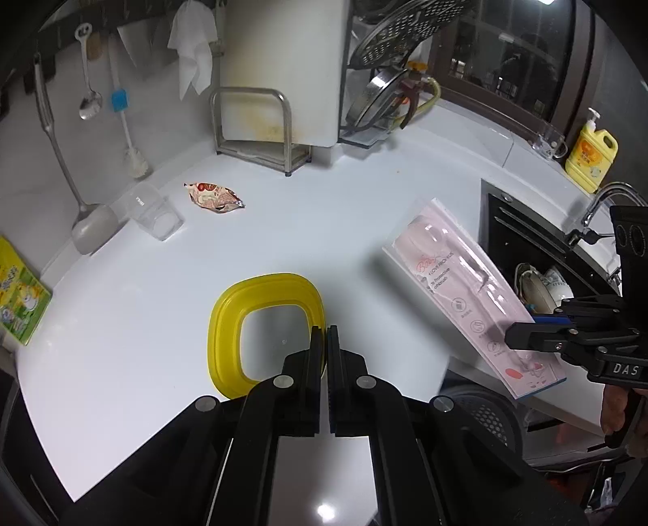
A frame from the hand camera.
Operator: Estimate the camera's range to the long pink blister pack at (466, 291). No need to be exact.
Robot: 0.15 m
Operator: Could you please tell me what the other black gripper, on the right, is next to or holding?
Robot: A pink-and-white package
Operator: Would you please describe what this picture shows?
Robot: A black gripper reaches toward a yellow-rimmed item on a white kitchen counter, while a second gripper at the right is at a pink-and-white package near a dark sink.
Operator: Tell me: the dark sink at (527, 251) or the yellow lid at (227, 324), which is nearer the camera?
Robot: The yellow lid
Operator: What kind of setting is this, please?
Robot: A kitchen with a white countertop
